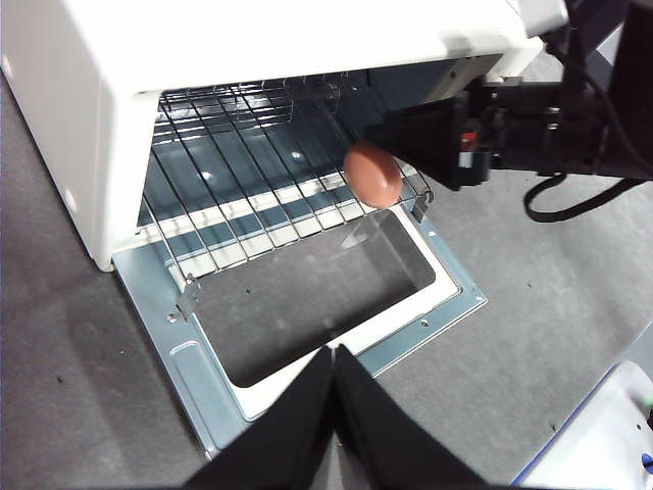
How much left-right adjustment before the fingers are lined up with the egg?
right 3 cm
distance camera the egg
38 cm
